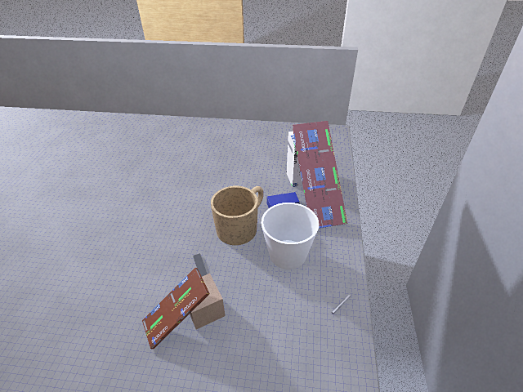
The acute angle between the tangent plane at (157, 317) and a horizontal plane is 37°.
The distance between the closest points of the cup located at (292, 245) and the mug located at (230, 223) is 23 mm.
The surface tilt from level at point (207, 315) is 90°.
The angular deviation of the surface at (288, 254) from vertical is 10°.
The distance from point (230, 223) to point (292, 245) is 111 mm.
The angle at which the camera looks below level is 42°.
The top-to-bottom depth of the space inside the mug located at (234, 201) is 65 mm.
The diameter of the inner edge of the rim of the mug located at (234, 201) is 69 mm.
